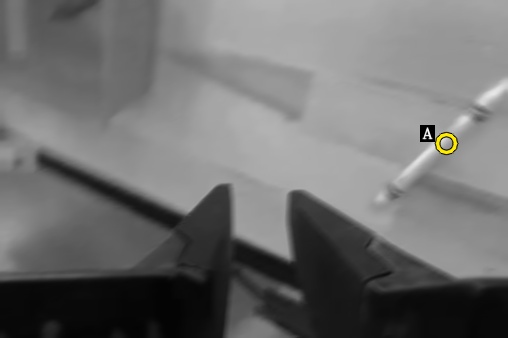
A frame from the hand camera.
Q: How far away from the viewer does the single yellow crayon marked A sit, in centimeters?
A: 19.8 cm
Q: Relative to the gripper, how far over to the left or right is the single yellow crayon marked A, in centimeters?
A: right by 10.4 cm
